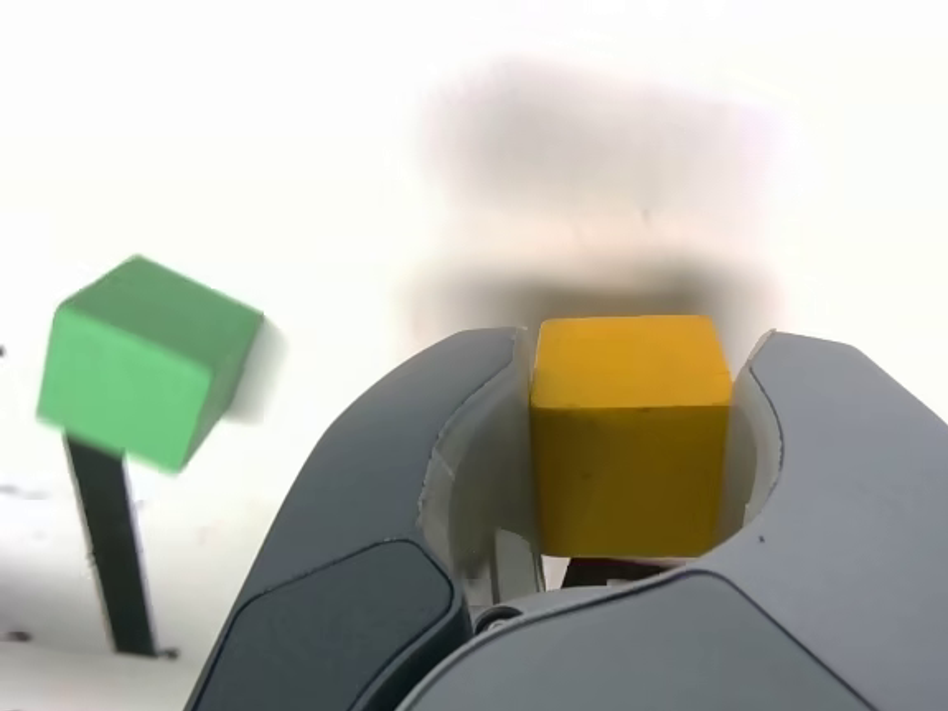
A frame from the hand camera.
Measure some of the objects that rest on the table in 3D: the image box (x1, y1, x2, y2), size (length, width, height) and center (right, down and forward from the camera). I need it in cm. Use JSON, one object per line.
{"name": "green cube", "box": [38, 257, 262, 472], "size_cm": [4.3, 4.0, 4.0], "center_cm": [-9.1, 0.1, 19.6]}

